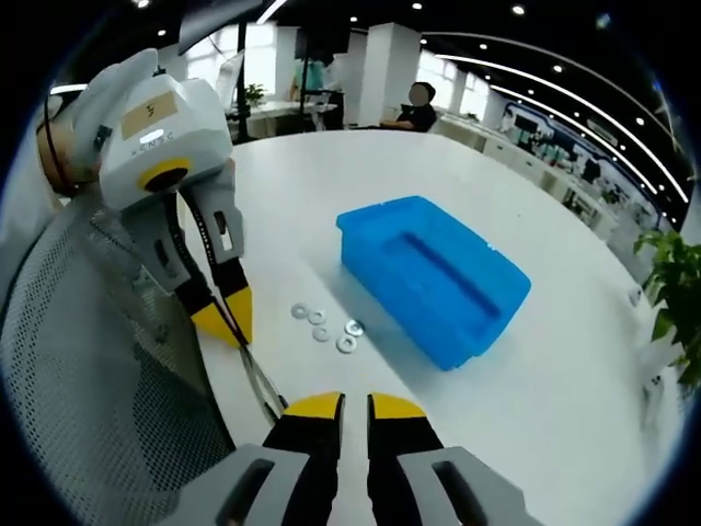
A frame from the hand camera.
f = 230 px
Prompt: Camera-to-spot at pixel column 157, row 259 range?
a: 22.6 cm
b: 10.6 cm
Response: b: 10.6 cm

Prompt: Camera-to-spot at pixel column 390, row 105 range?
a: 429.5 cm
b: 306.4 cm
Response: b: 306.4 cm

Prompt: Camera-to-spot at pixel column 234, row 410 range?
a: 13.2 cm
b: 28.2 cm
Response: a: 13.2 cm

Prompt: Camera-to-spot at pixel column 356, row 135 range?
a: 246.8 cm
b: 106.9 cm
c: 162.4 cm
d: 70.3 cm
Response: d: 70.3 cm

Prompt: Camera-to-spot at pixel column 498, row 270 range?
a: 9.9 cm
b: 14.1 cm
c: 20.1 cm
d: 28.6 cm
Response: c: 20.1 cm

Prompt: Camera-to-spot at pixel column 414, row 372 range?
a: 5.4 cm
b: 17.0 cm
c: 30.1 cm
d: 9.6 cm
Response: b: 17.0 cm

